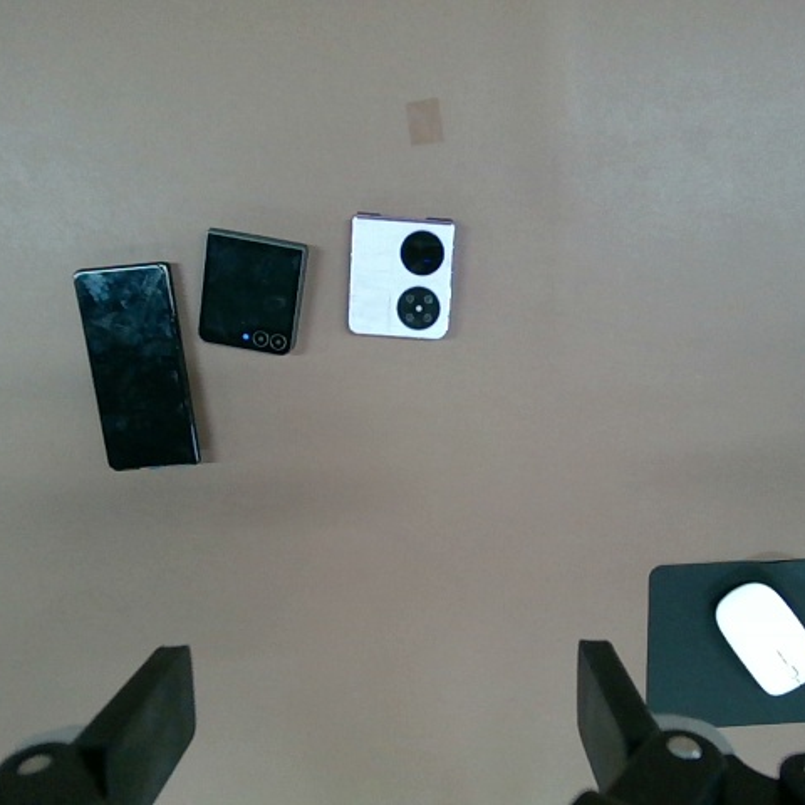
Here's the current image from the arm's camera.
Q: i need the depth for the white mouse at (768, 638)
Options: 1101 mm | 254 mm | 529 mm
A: 529 mm
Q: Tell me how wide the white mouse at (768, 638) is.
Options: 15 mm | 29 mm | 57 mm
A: 57 mm
